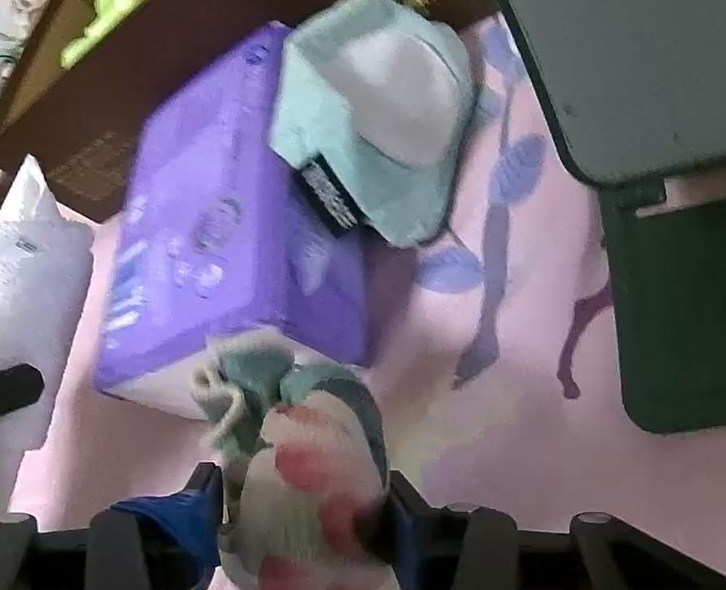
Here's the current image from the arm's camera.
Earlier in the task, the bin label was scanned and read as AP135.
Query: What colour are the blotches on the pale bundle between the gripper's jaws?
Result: Pinkish red
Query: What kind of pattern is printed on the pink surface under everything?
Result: It has a plant-like print with bluish-purple leaves and stems.
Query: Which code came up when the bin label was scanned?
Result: AP135
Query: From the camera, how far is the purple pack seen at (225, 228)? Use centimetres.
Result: 20.0 centimeters.
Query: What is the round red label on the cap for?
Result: The cap's label is black and rectangular, not round and red.
